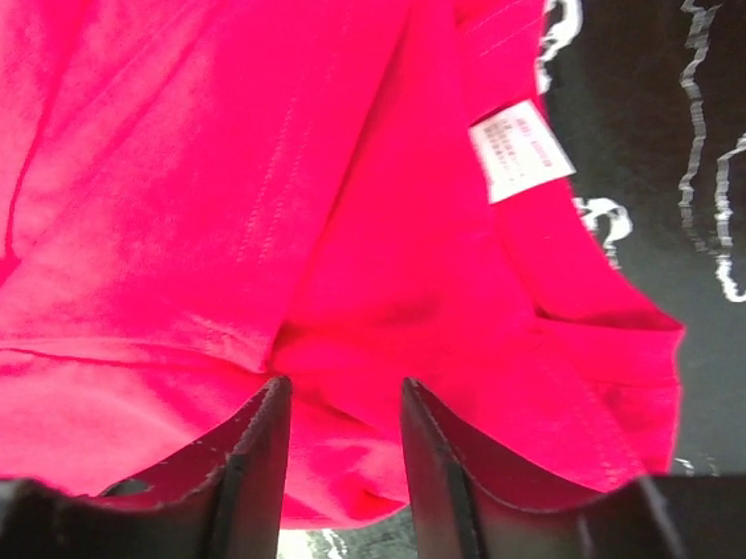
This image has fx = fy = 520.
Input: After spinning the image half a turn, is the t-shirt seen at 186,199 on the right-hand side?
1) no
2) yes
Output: 2
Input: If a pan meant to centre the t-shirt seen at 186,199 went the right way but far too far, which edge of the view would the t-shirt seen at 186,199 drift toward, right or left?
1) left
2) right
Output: 2
